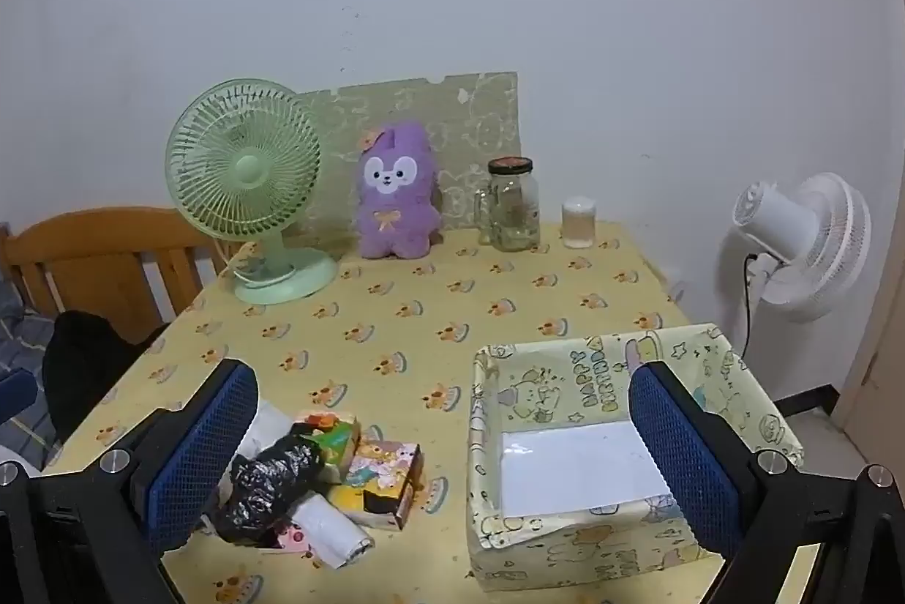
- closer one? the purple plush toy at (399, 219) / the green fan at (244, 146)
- The green fan is the nearer one.
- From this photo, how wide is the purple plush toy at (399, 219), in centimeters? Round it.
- 12 cm wide.
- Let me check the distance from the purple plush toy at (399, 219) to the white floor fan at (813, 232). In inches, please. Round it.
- Best guess: 28 in.
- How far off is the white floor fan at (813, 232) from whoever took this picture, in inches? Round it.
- Looks like 23 in.
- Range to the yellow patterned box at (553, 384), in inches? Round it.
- That's 13 in.
